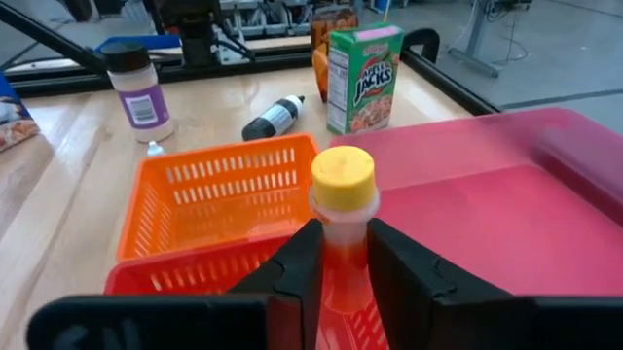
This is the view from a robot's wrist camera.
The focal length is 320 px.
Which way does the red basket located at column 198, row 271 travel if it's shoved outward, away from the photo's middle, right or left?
left
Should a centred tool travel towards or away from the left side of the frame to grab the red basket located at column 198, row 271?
towards
